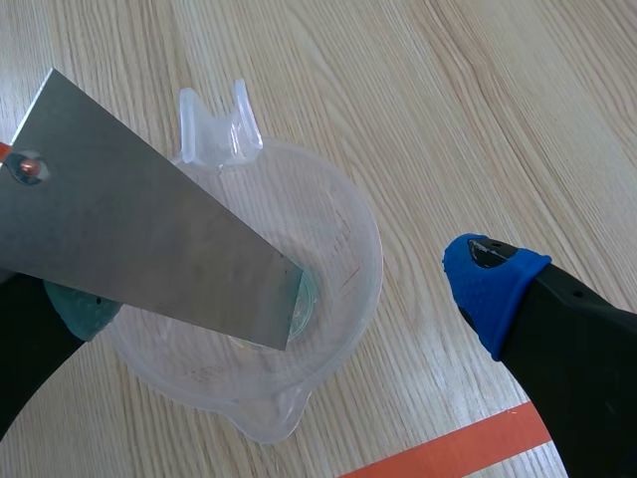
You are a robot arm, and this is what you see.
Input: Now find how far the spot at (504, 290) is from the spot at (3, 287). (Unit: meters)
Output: Around 0.104 meters.
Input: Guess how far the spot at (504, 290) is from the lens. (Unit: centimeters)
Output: Around 9.0 centimeters.
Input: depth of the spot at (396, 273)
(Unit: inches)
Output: Around 8.7 inches.
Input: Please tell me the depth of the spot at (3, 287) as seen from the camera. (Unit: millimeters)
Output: Around 73 millimeters.
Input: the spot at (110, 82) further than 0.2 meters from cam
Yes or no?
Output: Yes.
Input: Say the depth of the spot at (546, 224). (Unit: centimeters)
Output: Around 23.0 centimeters.
